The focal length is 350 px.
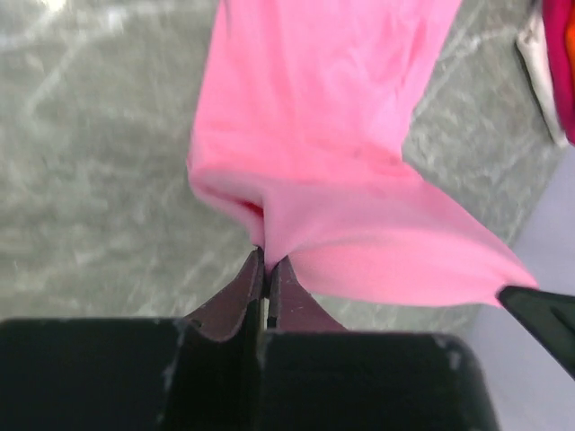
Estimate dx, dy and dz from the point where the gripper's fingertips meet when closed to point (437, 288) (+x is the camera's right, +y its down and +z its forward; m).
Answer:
(0.107, 0.030, 0.085)

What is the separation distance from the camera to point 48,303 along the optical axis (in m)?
0.27

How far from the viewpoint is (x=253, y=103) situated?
0.27 m

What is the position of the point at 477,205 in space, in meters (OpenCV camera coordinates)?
(0.290, -0.019, 0.530)

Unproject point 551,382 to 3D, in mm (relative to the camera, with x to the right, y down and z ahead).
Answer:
(449, 278, 590)

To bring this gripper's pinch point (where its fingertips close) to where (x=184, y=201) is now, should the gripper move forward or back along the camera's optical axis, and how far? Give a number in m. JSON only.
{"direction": "forward", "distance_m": 0.143}

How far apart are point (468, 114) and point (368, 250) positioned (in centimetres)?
35.8

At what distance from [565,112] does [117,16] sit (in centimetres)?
56.4

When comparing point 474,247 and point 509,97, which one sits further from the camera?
point 509,97

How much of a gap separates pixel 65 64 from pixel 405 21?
0.28 m

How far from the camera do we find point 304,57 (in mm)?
279

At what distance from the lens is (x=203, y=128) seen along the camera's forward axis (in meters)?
0.27

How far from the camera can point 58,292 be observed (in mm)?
266

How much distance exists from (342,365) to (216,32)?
0.28m

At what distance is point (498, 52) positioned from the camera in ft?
1.41

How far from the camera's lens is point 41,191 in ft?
0.78

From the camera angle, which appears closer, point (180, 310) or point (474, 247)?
point (474, 247)

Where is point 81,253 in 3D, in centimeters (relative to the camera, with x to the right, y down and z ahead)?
(-15.5, 2.7, 26.4)

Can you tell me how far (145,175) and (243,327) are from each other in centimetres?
22.6

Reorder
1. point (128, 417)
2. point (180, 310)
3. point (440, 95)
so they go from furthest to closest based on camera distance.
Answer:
point (440, 95), point (180, 310), point (128, 417)

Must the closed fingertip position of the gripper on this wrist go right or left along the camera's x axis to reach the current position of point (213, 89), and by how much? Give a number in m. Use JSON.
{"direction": "left", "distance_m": 0.049}

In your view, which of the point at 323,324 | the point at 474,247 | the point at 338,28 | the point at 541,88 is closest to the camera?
the point at 323,324

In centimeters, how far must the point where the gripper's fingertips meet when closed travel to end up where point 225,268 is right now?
19.7

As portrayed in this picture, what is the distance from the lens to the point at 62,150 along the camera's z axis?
235 millimetres

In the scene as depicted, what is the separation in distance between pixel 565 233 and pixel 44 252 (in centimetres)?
75.7

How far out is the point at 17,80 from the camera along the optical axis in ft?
0.69

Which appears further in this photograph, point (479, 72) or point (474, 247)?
point (479, 72)
